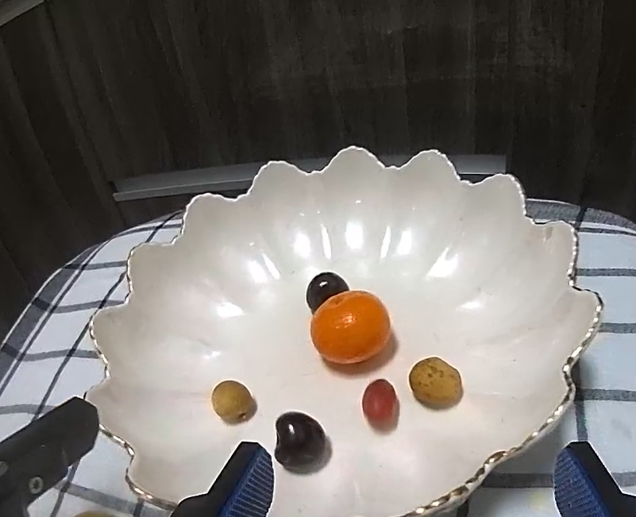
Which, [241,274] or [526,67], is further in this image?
[526,67]

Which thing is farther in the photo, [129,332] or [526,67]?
[526,67]

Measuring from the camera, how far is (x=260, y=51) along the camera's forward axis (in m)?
0.549

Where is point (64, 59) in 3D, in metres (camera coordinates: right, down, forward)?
(-0.377, -0.291, 0.601)

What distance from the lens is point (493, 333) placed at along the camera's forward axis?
0.911 ft

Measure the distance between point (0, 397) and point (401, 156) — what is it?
1.668 ft

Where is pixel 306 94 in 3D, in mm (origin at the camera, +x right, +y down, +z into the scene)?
(-20, -198, 573)

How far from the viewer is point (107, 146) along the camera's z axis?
2.257 feet

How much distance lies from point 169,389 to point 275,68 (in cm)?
41.2

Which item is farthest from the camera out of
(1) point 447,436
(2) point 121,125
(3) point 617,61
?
(2) point 121,125

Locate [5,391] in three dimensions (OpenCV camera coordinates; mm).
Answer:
(-266, 97, 338)

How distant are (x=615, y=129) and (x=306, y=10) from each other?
0.383 metres

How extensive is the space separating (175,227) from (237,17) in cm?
26.1

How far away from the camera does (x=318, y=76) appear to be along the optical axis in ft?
1.817

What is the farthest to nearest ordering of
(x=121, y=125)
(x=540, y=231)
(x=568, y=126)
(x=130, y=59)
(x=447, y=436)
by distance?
1. (x=121, y=125)
2. (x=130, y=59)
3. (x=568, y=126)
4. (x=540, y=231)
5. (x=447, y=436)

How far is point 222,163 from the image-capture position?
665 millimetres

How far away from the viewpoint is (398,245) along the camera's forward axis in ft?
1.151

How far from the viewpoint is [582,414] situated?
229 mm

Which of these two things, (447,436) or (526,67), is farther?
(526,67)

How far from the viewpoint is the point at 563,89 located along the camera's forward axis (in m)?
0.481

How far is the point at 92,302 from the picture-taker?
0.401 meters

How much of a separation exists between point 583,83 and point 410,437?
446mm

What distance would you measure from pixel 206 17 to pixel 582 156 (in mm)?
484
